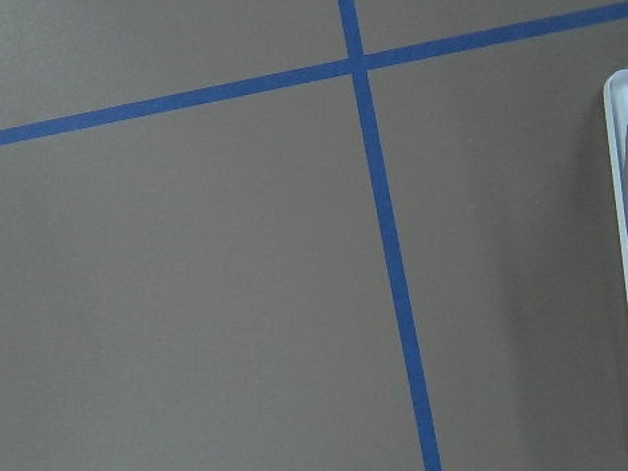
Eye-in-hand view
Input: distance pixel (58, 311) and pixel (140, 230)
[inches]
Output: 3.0 inches
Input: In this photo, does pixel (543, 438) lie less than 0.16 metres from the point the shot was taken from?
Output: no
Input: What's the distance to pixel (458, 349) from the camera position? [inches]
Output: 15.0 inches
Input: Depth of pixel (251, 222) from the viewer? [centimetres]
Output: 39.4 centimetres
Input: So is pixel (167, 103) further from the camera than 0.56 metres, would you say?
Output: no
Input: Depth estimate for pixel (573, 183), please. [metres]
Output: 0.379 metres
